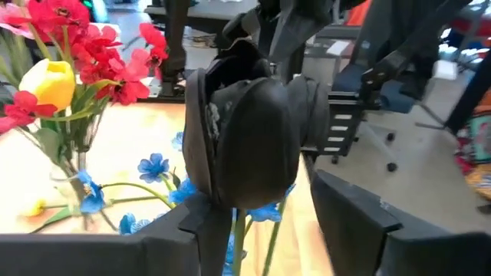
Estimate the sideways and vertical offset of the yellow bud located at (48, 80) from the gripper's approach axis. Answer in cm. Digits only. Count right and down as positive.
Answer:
[-16.3, -3.4]
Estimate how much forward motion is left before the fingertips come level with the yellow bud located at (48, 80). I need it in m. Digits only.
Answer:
0.095
